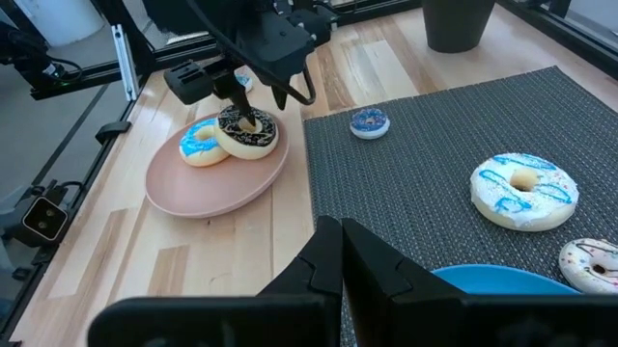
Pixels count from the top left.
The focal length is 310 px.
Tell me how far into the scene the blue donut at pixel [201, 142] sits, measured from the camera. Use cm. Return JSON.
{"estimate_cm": 41.4}
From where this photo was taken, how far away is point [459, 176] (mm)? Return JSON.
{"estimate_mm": 333}
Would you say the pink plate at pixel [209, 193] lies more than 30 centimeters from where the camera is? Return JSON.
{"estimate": true}
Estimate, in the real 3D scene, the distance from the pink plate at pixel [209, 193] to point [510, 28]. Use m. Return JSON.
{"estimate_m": 0.549}
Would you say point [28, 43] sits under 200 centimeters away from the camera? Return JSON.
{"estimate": true}
